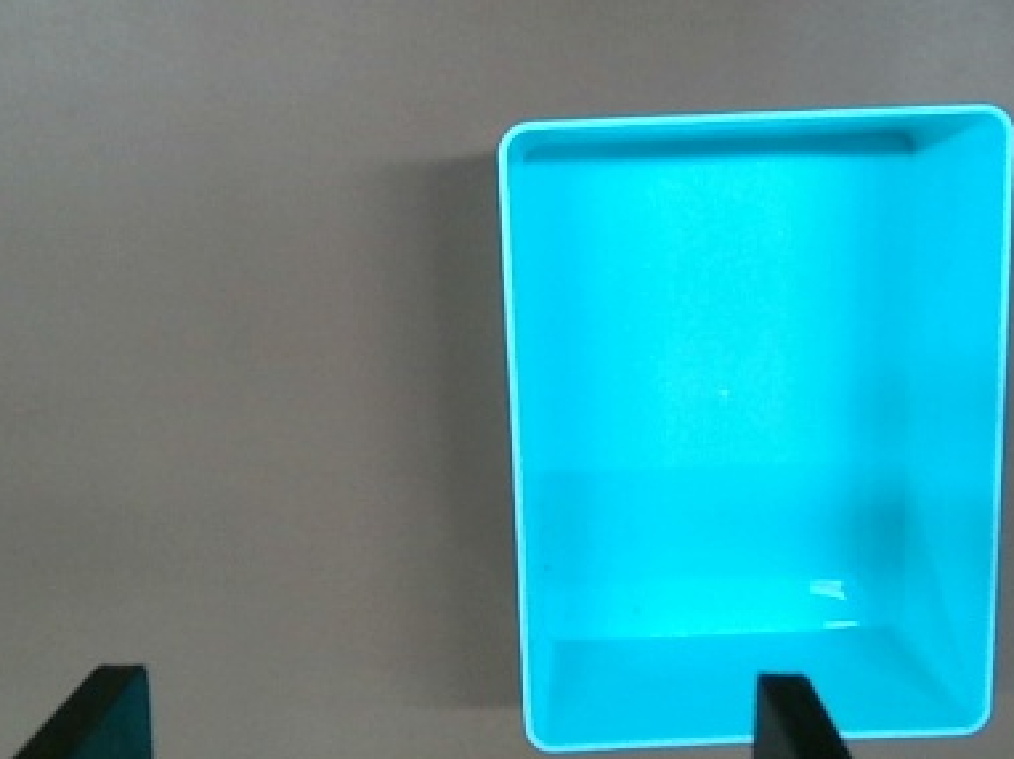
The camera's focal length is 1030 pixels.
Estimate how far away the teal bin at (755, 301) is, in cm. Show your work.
Physical size ≈ 26.3 cm
Edge pixels: (513, 438), (1001, 418)
Size in the image = sqrt((1001 - 513)^2 + (438 - 418)^2) = 488 px
Depth = focal length * physical size / size in the image = 1030 * 26.3 / 488 = 55.5 cm
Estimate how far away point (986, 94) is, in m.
0.569
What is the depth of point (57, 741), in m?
0.126
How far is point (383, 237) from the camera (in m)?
0.584
